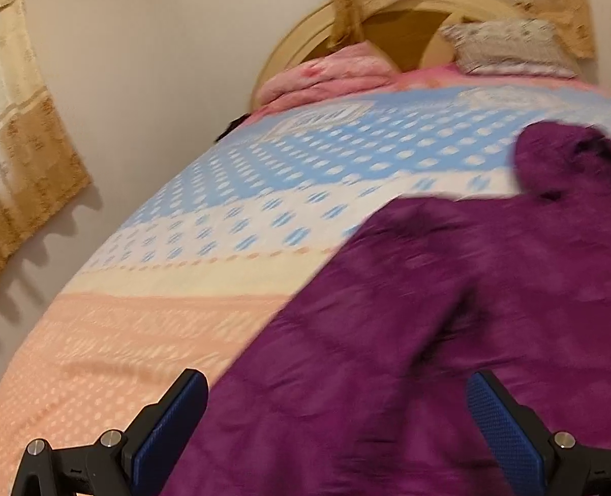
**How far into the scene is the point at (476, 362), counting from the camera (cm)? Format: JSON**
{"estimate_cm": 16}

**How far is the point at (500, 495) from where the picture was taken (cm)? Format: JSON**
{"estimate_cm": 10}

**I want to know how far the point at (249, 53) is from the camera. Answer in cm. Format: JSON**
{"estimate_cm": 164}

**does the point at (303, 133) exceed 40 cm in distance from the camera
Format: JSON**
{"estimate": true}

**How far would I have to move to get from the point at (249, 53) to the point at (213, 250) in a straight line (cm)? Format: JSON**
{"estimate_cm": 172}

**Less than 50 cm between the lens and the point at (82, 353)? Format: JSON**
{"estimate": true}

